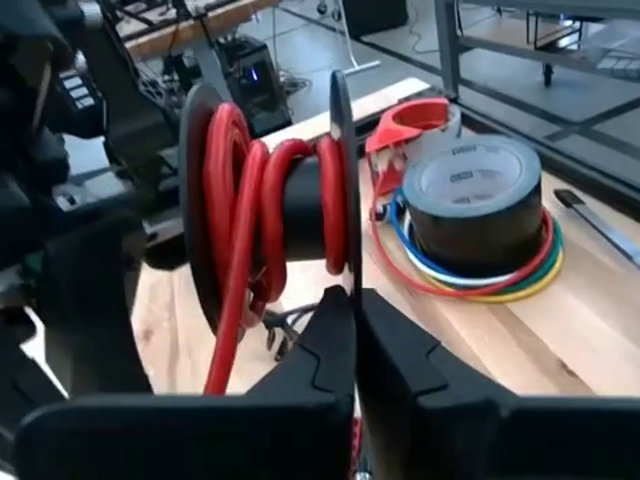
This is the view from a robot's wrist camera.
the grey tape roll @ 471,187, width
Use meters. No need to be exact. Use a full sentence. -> A grasp on the grey tape roll @ 471,187 requires a jaw opening of about 0.10 m.
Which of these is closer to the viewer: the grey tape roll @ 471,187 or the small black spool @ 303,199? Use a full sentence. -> The nearer to the camera, of the grey tape roll @ 471,187 and the small black spool @ 303,199, is the small black spool.
